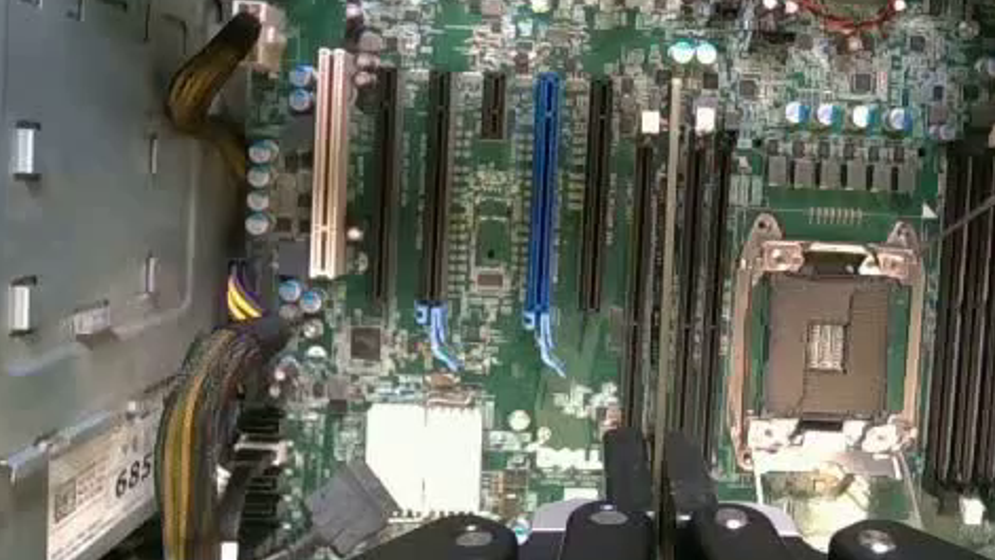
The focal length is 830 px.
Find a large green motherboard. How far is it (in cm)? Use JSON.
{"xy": [712, 117], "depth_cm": 30.6}
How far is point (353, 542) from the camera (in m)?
0.253
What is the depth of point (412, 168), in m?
0.321
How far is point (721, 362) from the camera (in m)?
0.328
